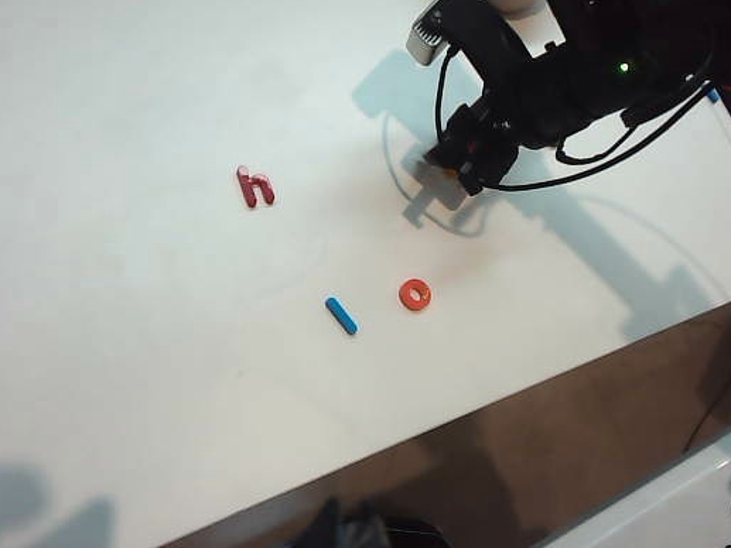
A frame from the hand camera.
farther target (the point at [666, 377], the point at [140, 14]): The point at [666, 377].
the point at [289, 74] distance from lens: 52.8cm.
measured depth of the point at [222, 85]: 50.6cm.
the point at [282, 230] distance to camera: 48.1cm.
